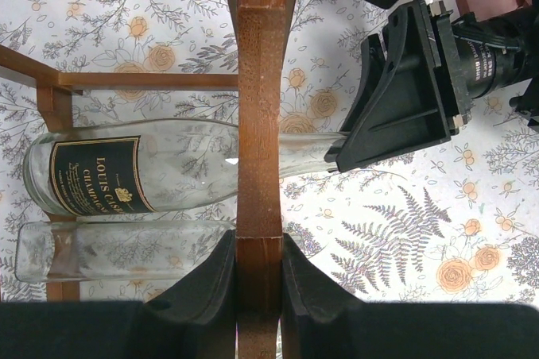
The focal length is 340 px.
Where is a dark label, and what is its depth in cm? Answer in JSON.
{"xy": [92, 164], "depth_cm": 28.1}
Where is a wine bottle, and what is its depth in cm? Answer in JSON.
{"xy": [151, 166], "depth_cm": 28.6}
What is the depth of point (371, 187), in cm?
37.0
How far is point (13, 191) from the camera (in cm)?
36.6
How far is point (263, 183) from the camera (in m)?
0.119
